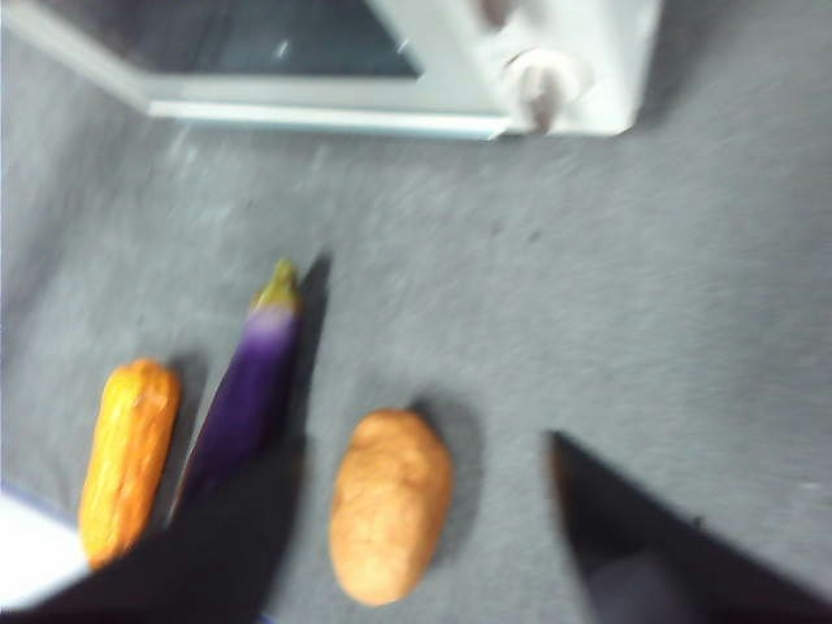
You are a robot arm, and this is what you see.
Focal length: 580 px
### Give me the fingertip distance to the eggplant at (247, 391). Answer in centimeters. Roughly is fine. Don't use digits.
Twenty-five centimetres

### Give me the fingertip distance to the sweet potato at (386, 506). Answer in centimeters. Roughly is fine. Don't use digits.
Sixteen centimetres

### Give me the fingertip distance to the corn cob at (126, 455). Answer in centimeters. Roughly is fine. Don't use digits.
Thirty-two centimetres

